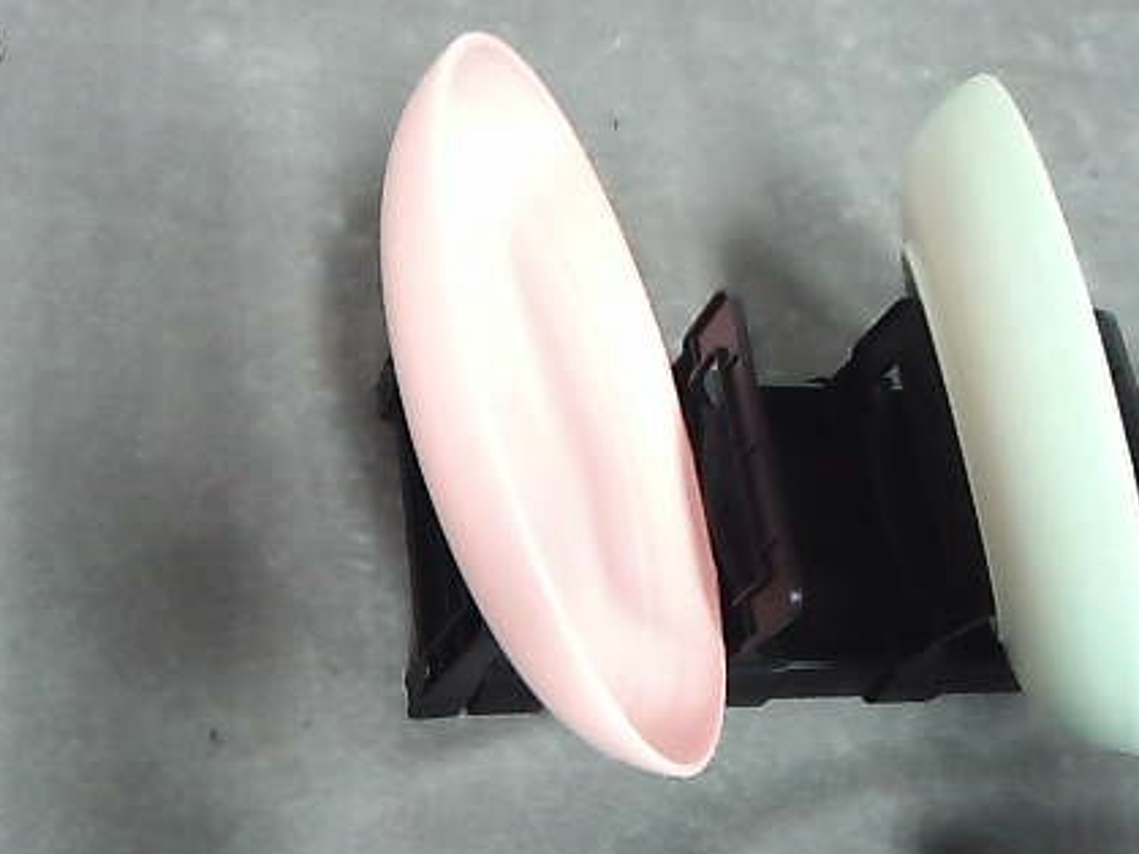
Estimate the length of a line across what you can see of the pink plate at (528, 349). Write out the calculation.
Actual size ≈ 16.9 cm
Opposite edges: (446, 52), (640, 766)
Apparent size = √((640 − 446)² + (766 − 52)²) = 740 px
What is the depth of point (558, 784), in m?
0.393
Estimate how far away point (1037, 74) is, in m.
0.566
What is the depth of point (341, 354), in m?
0.433
